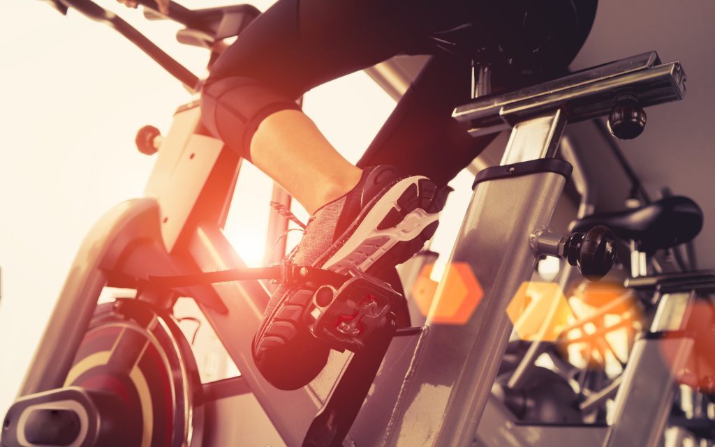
Query: Depth estimate for the bike seat near (651, 222), please.
Options: 86.7 centimeters | 139.4 centimeters
Result: 139.4 centimeters
Query: Distance of the shoe sole from the lens?
Options: 35.1 centimeters | 68.4 centimeters | 260.7 centimeters | 133.6 centimeters
Result: 68.4 centimeters
Query: Could you tell me how long the shoe sole is in the real world?
Options: 23.8 centimeters | 43.6 centimeters | 80.0 centimeters | 146.8 centimeters
Result: 23.8 centimeters
Query: Please estimate the real-world length of the bike seat near (651, 222), taking its longest visible dimension.
Options: 26.3 centimeters | 5.5 centimeters | 2.5 centimeters | 12.0 centimeters
Result: 26.3 centimeters
